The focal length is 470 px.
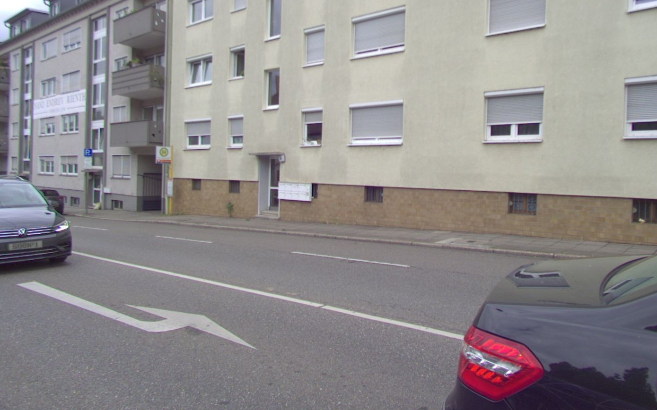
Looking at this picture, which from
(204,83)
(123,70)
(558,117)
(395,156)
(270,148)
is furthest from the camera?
(123,70)

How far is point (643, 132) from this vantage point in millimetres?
10428

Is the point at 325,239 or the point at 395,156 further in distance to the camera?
the point at 395,156

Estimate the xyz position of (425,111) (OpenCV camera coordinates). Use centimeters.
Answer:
(297, -276, 1402)

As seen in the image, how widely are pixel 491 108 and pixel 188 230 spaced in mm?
11090

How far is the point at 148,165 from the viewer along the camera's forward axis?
26.7 m

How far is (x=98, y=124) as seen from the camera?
2981 cm

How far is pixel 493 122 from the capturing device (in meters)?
12.8

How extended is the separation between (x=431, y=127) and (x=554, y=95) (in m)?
3.57

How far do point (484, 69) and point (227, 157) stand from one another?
11.9 metres

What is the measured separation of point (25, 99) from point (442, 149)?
124 feet

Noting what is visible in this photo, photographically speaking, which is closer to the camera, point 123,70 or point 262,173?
point 262,173

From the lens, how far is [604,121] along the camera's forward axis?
35.5 ft

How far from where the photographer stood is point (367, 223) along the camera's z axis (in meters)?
15.7

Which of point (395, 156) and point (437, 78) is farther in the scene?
point (395, 156)

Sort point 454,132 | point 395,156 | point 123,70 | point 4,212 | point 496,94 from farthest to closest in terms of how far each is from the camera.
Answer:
point 123,70 → point 395,156 → point 454,132 → point 496,94 → point 4,212

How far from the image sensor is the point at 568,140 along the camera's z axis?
1136 cm

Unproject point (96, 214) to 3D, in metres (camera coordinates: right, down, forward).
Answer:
(-12.92, 0.47, 27.21)

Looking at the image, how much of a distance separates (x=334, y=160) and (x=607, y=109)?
340 inches

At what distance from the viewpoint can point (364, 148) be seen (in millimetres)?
15641

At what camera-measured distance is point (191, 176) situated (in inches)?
886

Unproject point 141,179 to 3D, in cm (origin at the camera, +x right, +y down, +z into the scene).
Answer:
(-1023, -141, 2650)

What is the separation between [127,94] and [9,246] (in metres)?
18.5
